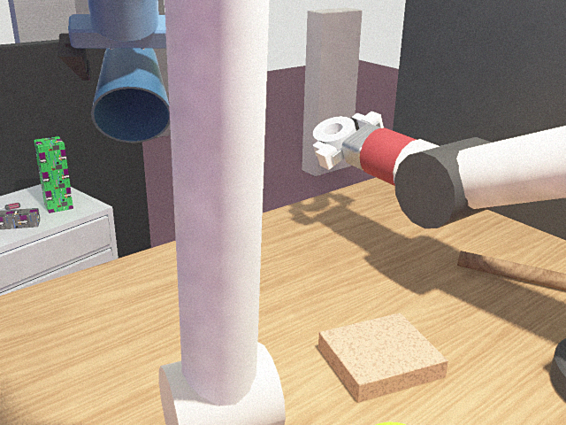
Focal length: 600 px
the cup at pixel 130,105 z-depth: 76.4 centimetres
farther from camera (the surface at 560,354 vs the surface at 254,0): The surface at 560,354
the box at pixel 381,356 distance to camera: 70.6 centimetres
the cup at pixel 130,105 → the box at pixel 381,356 length: 43.9 centimetres
sensor-to-surface at 233,238 distance: 42.6 centimetres
